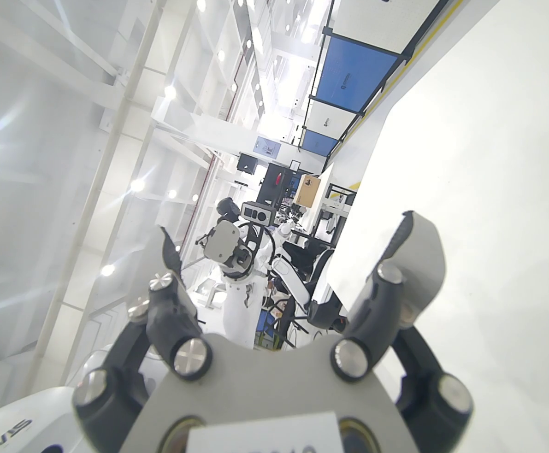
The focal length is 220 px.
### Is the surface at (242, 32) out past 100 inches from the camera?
yes

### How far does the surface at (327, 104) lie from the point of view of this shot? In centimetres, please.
Seen from the camera, the surface at (327, 104) lies at a depth of 373.3 centimetres.

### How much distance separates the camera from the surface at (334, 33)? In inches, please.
The distance between the lens and the surface at (334, 33) is 94.8 inches.

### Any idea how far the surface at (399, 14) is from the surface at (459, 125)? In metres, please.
As the crow flies, the surface at (399, 14) to the surface at (459, 125) is 2.874 metres.

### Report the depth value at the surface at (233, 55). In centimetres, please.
Along the camera's viewing axis, the surface at (233, 55) is 537.6 centimetres out.

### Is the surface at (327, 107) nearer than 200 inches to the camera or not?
yes

